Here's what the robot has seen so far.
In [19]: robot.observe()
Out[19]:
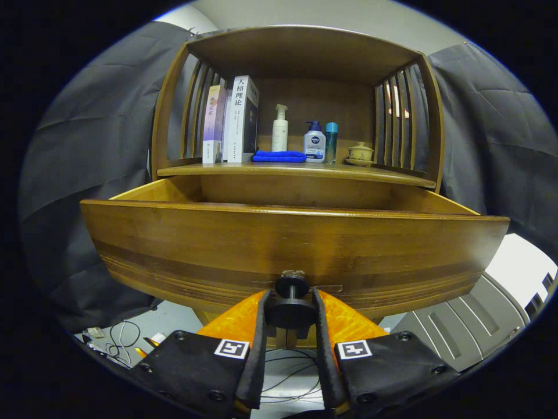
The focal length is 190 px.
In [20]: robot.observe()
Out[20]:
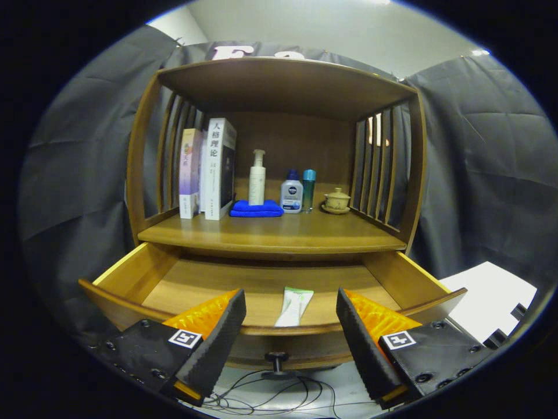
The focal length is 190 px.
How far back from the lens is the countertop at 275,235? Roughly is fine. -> 351 mm.
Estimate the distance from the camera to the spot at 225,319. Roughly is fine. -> 91 mm.
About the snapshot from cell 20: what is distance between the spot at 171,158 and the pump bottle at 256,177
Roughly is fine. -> 247 mm.
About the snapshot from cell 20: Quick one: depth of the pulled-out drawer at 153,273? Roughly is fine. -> 296 mm.
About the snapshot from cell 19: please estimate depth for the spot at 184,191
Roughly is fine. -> 376 mm.
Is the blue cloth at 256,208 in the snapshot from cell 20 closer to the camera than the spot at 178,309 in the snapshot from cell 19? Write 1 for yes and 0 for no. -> 1
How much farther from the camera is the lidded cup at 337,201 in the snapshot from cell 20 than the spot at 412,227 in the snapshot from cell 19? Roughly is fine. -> 430 mm.
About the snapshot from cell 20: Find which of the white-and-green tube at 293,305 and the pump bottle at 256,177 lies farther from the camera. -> The pump bottle.
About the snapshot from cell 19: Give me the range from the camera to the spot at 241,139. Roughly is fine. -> 414 mm.
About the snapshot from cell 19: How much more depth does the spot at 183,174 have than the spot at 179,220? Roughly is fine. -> 169 mm.
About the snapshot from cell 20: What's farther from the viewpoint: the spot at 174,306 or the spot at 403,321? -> The spot at 174,306.
